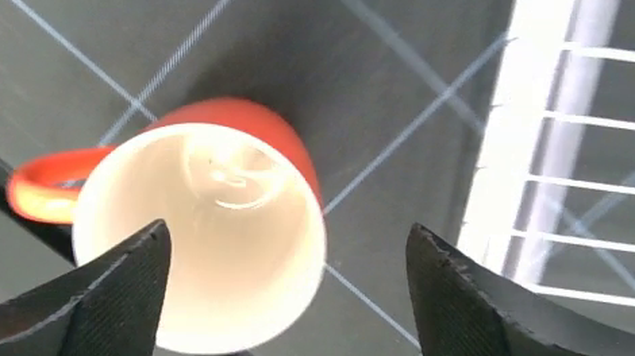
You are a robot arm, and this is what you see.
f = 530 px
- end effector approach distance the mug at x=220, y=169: 90 mm
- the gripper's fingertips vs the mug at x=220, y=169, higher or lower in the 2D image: lower
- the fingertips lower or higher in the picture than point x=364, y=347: higher
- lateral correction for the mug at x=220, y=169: left
